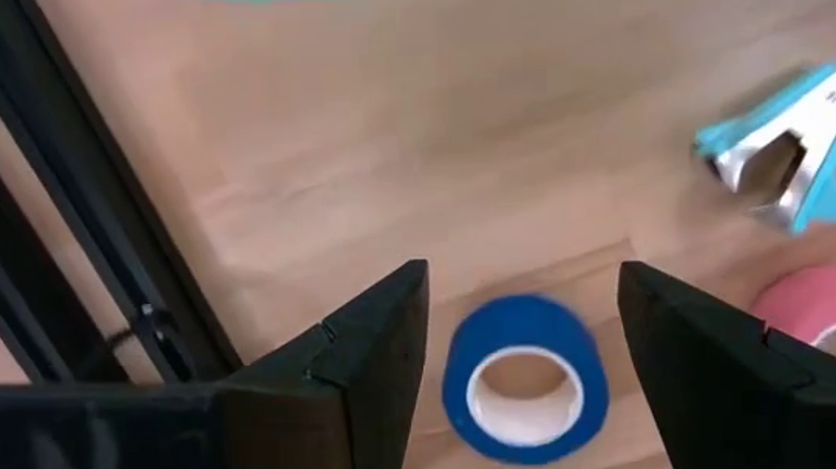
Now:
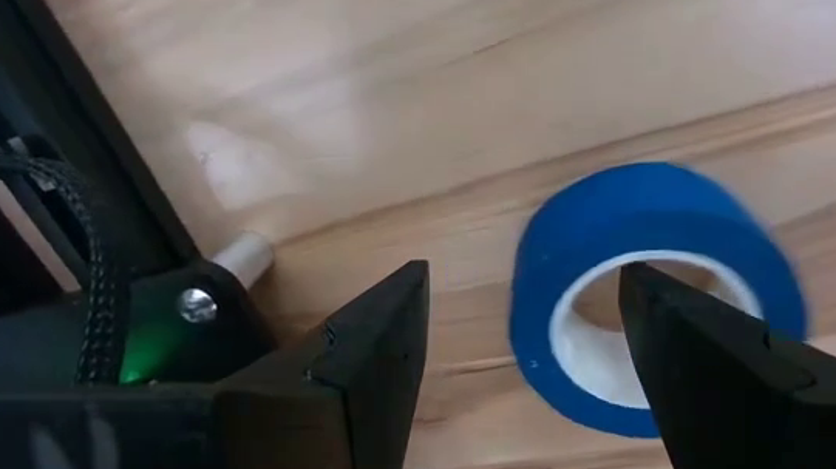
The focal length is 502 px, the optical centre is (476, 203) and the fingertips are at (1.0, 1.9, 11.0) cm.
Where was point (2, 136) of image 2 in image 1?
[138, 304]
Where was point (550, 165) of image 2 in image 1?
[463, 300]
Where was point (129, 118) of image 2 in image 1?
[206, 289]
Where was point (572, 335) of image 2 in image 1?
[484, 401]
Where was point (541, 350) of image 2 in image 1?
[463, 411]
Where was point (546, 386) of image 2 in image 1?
[465, 437]
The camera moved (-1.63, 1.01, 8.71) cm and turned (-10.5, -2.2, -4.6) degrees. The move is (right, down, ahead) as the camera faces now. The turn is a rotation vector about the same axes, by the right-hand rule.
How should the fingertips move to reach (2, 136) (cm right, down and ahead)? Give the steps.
In image 1: (138, 304)
Lens distortion: small
Without the rotation = (138, 304) rotated by (10.5, 2.2, 4.6) degrees = (167, 184)
Shift in x = 167 − 2 = 165 px
Pixels from centre = 167 − 476 = -309 px
Depth = (focal length × move right − pixels from centre × move ahead) / shift = (502 × (-1.63) − (-309) × 8.71) / 165 = (-818.26 − (-2691.39)) / 165 = 1873.13 / 165 = 11.4 cm
Right of the camera = (x − centre x) × depth / focal length = (2 − 476) × 11.4 / 502 = -10.8 cm
Down from the camera = (y − centre y) × depth / focal length = (136 − 203) × 11.4 / 502 = -1.5 cm
From the fingertips = (right, down, depth) − fingertips = (-10.8, -1.5, 11.4) − (1.0, 1.9, 11.0) = (-11.8, -3.4, 0.4) cm
Between the fingers? no
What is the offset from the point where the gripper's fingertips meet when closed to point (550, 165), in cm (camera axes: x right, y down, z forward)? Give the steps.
In image 1: (463, 300)
Lens distortion: small
Without the rotation = (463, 300) rotated by (10.5, 2.2, 4.6) degrees = (478, 206)
Shift in x = 478 − 550 = -72 px
Pixels from centre = 478 − 476 = 2 px
Depth = (focal length × move right − pixels from centre × move ahead) / shift = (502 × (-1.63) − 2 × 8.71) / (-72) = (-818.26 − 17.42) / (-72) = -835.68 / (-72) = 11.6 cm
Right of the camera = (x − centre x) × depth / focal length = (550 − 476) × 11.6 / 502 = 1.7 cm
Down from the camera = (y − centre y) × depth / focal length = (165 − 203) × 11.6 / 502 = -0.9 cm
From the fingertips = (right, down, depth) − fingertips = (1.7, -0.9, 11.6) − (1.0, 1.9, 11.0) = (0.7, -2.8, 0.6) cm
Between the fingers? no
